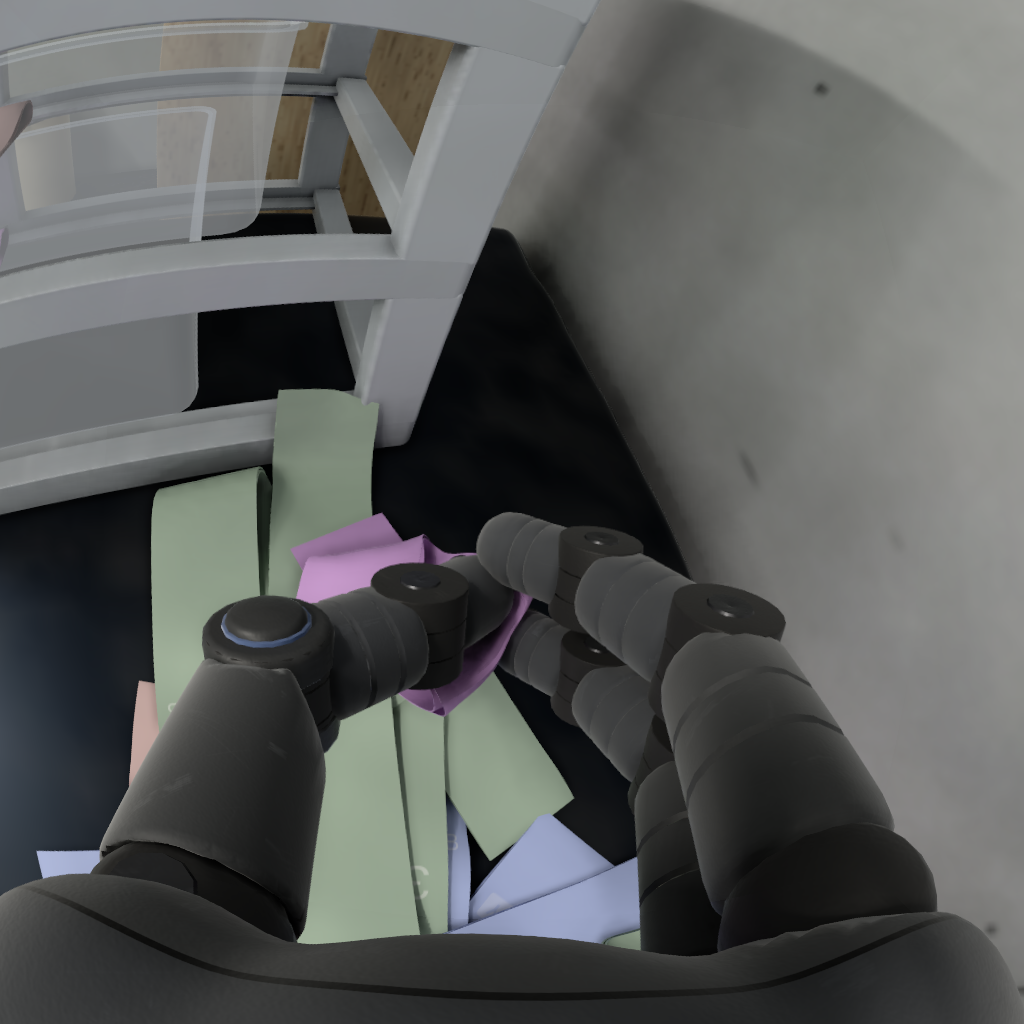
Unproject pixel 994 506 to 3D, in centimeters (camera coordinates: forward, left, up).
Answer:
(16.3, -21.8, 0.2)

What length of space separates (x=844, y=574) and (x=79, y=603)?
0.38 meters

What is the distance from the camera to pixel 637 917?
0.626 feet

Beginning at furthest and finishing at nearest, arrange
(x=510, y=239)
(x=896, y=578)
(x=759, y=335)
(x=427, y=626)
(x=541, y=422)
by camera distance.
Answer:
(x=510, y=239) → (x=541, y=422) → (x=759, y=335) → (x=896, y=578) → (x=427, y=626)

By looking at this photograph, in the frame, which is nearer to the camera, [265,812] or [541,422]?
[265,812]

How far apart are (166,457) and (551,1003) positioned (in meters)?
0.25

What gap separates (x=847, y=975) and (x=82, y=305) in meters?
0.22

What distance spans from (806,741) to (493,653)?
0.10 m

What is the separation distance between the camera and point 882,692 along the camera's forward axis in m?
0.22

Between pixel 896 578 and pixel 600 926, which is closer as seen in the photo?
pixel 600 926

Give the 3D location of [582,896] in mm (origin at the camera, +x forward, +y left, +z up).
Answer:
(188, -32, -173)

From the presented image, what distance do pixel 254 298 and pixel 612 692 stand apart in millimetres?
167

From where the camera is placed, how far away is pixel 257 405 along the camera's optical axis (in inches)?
9.53

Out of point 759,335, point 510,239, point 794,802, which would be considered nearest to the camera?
point 794,802

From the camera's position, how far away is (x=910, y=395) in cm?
19.6

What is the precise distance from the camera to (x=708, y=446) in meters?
0.32

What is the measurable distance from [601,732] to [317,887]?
0.13m

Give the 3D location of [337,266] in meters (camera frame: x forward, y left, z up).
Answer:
(0.159, 0.060, 0.085)

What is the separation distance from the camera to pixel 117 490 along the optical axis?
203 millimetres

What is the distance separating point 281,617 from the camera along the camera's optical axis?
0.09 metres

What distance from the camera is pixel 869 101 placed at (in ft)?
0.54

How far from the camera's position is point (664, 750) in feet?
0.31

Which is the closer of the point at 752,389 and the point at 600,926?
the point at 600,926
